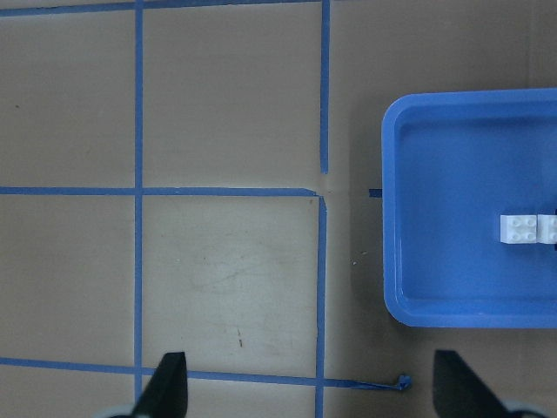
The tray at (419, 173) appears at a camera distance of 48.7 centimetres.
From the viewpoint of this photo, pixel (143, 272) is 53.3 centimetres away.
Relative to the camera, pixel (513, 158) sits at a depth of 47.5 centimetres.
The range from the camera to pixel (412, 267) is 49.1 centimetres.
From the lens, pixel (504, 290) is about 48.0 centimetres away.
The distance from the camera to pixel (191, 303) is 52.7 centimetres.
